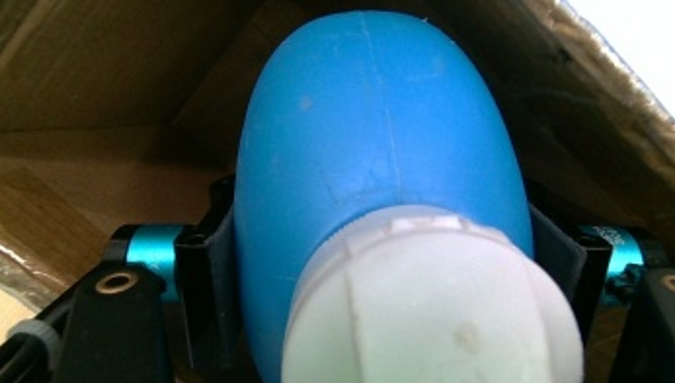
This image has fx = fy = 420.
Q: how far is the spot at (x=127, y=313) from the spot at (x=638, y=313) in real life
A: roughly 8.3 cm
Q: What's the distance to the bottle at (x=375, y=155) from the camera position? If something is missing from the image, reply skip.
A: That's 7.8 cm.
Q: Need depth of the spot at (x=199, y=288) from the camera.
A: It's 8.0 cm away.
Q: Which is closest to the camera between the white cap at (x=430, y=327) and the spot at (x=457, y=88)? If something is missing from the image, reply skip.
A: It's the white cap at (x=430, y=327).
